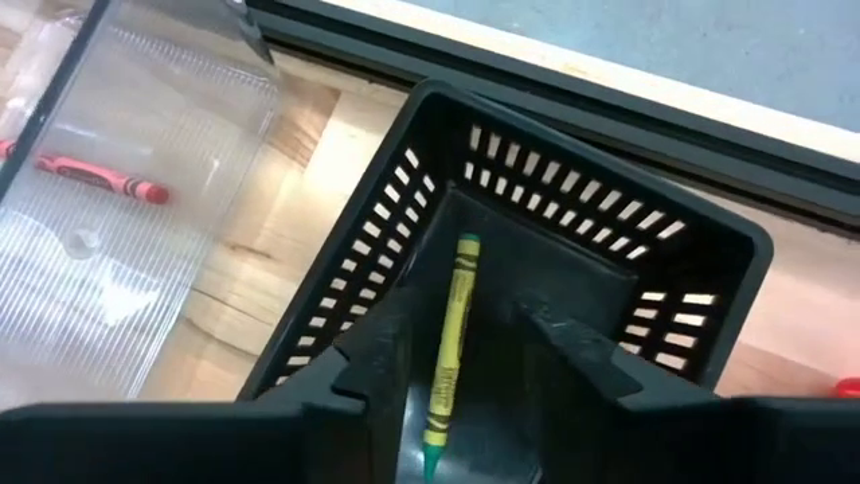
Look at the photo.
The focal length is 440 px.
Operator: If the gripper were to line up with the black basket near [538, 229], would it shift left or right?
Robot: Relative to the end effector, the black basket near [538, 229] falls on the right.
Operator: If the gripper were to line up with the red crayon near [85, 172], would it shift left or right?
Robot: Relative to the end effector, the red crayon near [85, 172] falls on the left.
Operator: how far do I still have to push forward to be even with the red crayon near [85, 172]
Robot: Counting only the direction the gripper points, the red crayon near [85, 172] is ahead of the jaw tips by 10.8 cm.
Operator: To get the tool pointing straight at the yellow-green crayon near [450, 352], which way do I go and by how much?
Robot: For a straight-on approach to the yellow-green crayon near [450, 352], shift the end effector 0.2 cm to the left and 4.2 cm down.
Operator: How far to go forward till I'm level with the black basket near [538, 229]?
Robot: In the gripper's forward direction, the gap from the tips to the black basket near [538, 229] measures 7.0 cm.
Operator: Along the approach direction, how far must the gripper still advance to reach the yellow-green crayon near [450, 352]?
Robot: The approach-axis offset between the TCP and the yellow-green crayon near [450, 352] is 4.4 cm.
